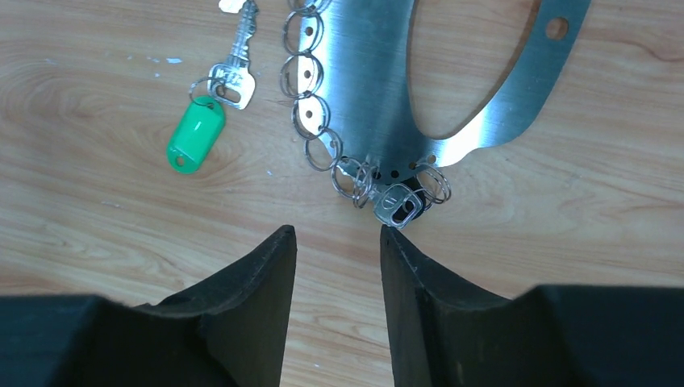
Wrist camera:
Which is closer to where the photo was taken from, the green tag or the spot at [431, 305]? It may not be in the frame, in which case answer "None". The spot at [431, 305].
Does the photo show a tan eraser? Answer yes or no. No.
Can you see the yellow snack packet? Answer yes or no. No.
